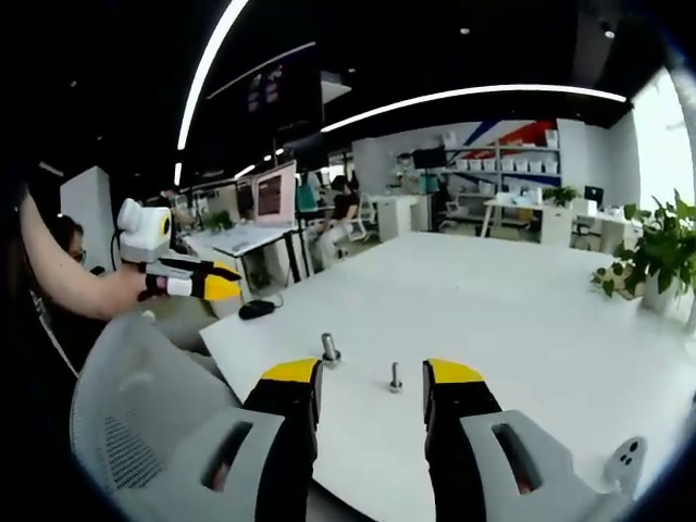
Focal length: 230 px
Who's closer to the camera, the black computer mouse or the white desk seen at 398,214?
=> the black computer mouse
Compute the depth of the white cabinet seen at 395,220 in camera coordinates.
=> 380.1 centimetres
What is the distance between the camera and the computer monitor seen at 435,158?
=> 394.3 centimetres
